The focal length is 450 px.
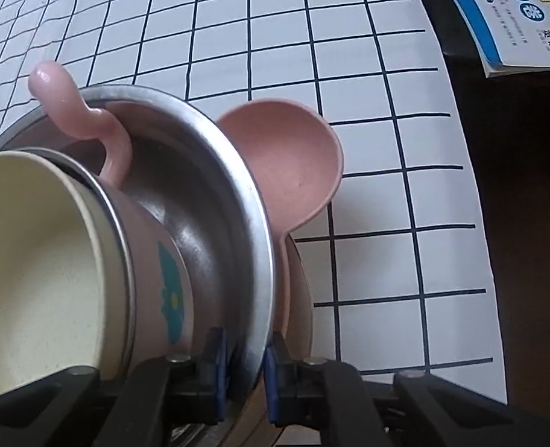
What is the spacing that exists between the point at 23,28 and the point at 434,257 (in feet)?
1.535

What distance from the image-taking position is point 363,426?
0.069 meters

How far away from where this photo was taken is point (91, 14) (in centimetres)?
38.3

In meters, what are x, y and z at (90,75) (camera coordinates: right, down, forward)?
(-0.157, -0.129, 0.347)

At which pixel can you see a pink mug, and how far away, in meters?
(157, 270), 0.132 meters

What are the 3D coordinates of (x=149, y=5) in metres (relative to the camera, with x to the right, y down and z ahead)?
(-0.112, -0.202, 0.367)

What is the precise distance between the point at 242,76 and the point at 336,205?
0.123m

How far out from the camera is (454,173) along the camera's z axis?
252mm

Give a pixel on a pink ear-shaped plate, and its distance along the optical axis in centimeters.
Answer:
(289, 161), 21.4 centimeters

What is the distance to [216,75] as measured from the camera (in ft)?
1.034

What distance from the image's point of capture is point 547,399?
78.5cm

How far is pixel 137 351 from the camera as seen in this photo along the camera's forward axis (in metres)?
0.117

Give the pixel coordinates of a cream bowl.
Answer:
(7, 277)

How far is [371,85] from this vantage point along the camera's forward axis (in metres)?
0.286

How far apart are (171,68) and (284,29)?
92mm

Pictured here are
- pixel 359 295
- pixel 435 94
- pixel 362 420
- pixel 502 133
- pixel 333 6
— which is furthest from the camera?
pixel 502 133

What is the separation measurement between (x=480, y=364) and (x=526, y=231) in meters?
0.863

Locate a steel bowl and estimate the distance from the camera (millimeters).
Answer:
(218, 198), 159 millimeters

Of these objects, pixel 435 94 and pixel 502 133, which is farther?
pixel 502 133

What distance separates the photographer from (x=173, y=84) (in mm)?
320

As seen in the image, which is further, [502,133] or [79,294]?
[502,133]
